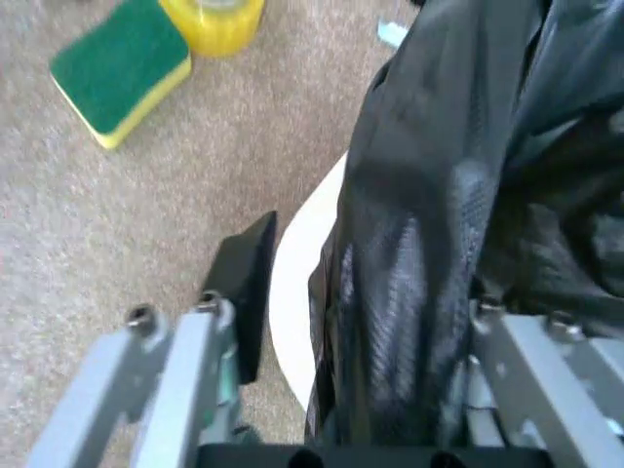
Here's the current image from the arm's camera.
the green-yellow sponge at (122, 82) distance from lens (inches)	11.7
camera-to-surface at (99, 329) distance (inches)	11.4
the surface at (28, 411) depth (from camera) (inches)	10.6
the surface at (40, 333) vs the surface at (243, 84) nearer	surface at (40, 333)
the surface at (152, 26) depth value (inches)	12.2
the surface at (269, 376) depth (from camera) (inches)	13.3
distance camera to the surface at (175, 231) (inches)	12.6
